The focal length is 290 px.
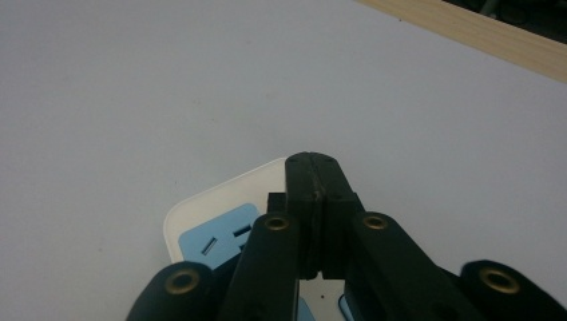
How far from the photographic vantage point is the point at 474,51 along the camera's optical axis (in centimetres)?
22.7

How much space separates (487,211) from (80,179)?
0.226m

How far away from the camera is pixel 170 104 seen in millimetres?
198

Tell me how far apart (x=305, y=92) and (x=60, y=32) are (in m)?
0.218

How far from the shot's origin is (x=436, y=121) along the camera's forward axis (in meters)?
0.189

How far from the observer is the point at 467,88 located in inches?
8.07

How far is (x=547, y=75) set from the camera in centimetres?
22.9

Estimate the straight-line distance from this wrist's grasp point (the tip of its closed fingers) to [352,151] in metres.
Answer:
0.073

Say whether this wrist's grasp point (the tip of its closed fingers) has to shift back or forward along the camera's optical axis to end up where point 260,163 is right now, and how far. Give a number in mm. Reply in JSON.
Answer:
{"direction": "forward", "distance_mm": 59}

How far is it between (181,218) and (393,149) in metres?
0.127

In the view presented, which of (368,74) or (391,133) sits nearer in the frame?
(391,133)

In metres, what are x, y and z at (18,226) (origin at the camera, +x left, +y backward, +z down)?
(0.138, -0.150, 0.035)

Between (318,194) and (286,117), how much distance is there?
11.8 cm

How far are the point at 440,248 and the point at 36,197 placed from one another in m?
0.216

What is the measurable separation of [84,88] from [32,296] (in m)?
0.139

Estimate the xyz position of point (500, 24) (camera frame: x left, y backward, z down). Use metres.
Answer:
(-0.206, -0.273, -0.128)

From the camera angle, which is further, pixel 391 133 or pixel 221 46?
pixel 221 46

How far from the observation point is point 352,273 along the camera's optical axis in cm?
7.2

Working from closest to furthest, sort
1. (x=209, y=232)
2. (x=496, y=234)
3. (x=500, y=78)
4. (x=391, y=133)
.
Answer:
(x=209, y=232) → (x=496, y=234) → (x=391, y=133) → (x=500, y=78)

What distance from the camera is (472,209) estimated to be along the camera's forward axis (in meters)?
0.155

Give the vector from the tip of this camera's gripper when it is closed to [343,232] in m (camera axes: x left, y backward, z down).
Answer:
(-0.007, 0.036, 0.012)

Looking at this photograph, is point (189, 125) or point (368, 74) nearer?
point (189, 125)

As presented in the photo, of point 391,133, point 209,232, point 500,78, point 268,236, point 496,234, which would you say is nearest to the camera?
point 268,236

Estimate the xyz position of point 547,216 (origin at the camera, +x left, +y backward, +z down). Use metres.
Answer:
(-0.140, -0.153, 0.030)

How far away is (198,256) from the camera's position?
4.45 inches

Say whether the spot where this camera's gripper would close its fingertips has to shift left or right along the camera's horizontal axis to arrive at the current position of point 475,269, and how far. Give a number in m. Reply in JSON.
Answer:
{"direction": "right", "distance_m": 0.030}

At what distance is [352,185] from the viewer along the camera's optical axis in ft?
0.536
